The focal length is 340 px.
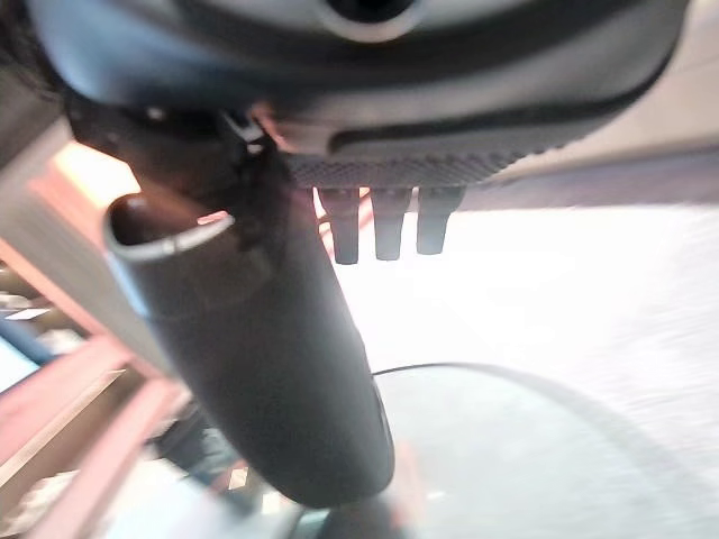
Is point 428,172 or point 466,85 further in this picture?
point 428,172

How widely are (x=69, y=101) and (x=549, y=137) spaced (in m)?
0.08

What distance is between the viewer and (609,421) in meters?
0.48

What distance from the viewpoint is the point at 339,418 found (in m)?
0.08

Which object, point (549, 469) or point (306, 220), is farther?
point (549, 469)

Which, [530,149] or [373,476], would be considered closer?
[530,149]

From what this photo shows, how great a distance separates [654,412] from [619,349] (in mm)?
125

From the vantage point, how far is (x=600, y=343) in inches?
23.09

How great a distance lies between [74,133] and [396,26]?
0.05 m

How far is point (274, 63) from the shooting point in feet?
0.15

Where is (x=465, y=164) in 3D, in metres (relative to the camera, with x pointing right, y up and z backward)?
(0.022, 0.024, -0.069)

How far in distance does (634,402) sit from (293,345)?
0.60 metres

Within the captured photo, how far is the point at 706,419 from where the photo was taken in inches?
15.88

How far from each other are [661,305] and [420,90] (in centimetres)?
71.4

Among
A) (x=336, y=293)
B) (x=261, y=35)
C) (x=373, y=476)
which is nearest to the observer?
(x=261, y=35)

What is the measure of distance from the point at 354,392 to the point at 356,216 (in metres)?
0.06

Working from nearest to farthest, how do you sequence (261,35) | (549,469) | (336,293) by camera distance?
(261,35) → (336,293) → (549,469)

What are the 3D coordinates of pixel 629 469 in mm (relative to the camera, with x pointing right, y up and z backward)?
(343, -236, -420)

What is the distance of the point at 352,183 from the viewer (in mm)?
86

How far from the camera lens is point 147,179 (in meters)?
0.05

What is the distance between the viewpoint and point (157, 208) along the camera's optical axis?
0.05 meters

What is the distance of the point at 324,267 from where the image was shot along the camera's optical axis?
0.06 m

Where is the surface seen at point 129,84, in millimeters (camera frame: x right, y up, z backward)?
(-32, 28, -47)
